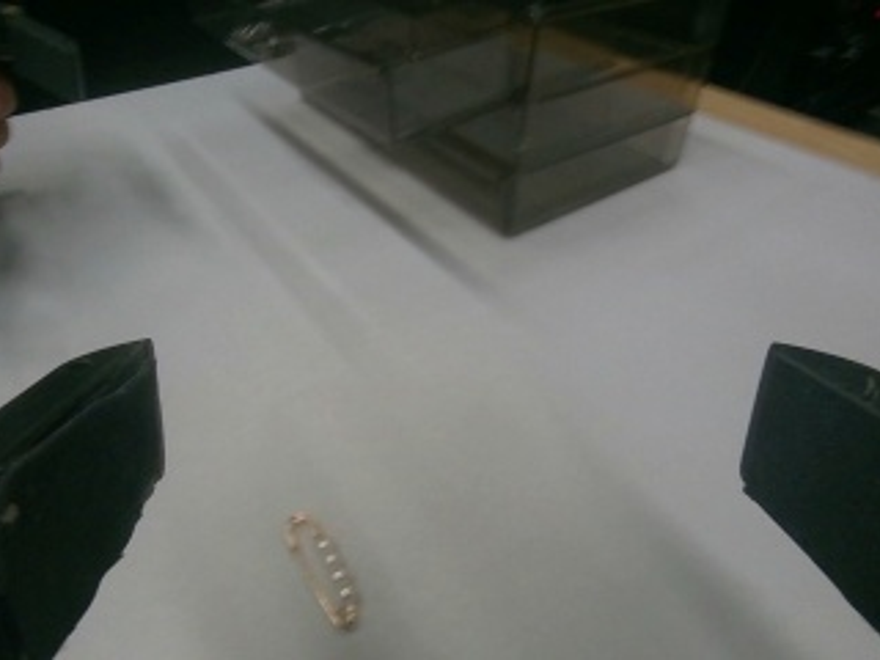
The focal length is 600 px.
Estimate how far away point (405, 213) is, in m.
0.325
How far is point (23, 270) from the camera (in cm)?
29.5
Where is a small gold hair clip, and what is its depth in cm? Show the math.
Pixel: (323, 570)
Opposite edges: (294, 514), (356, 625)
Span in the image = sqrt((356 - 294)^2 + (625 - 514)^2) = 127 px
True span ≈ 4.0 cm
Depth = focal length * true span / span in the image = 600 * 4.0 / 127 = 18.9 cm
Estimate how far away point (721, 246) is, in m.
0.296
